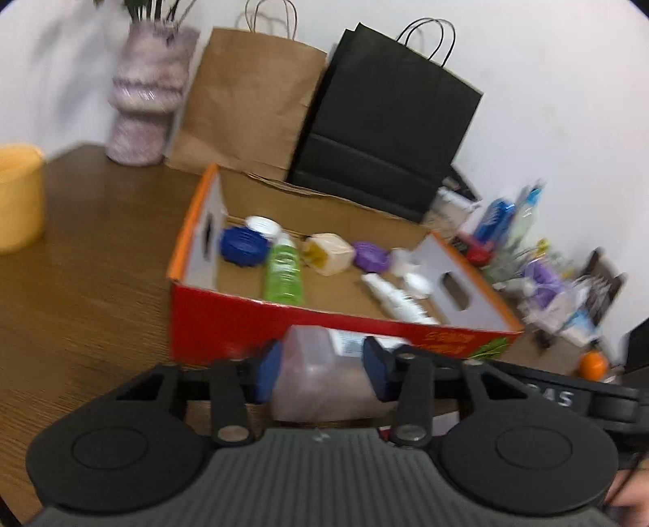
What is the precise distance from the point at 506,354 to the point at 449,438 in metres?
0.399

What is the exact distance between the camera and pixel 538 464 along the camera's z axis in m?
0.040

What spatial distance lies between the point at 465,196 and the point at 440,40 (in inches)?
12.88

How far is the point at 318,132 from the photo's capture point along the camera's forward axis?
0.430 meters

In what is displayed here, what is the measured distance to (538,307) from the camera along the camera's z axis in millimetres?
518

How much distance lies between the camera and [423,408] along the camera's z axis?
6.9 cm

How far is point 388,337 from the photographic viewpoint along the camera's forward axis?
0.202 meters

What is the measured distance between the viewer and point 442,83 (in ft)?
1.313

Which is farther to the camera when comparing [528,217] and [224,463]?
[528,217]

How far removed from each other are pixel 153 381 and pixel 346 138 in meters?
0.442

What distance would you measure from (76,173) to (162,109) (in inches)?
6.52

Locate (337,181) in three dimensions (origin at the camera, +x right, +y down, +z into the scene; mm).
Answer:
(23, -144, 477)

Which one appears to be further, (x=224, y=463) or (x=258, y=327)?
(x=258, y=327)

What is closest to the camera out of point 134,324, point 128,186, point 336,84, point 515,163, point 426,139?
point 134,324

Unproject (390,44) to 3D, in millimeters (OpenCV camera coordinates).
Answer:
(103, -348, 361)

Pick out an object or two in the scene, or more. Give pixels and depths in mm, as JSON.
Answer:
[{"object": "translucent jug", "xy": [321, 377], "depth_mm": 146}, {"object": "red box", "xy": [326, 321], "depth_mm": 180}]

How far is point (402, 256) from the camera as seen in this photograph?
44.3 centimetres

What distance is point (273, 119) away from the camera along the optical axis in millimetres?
436
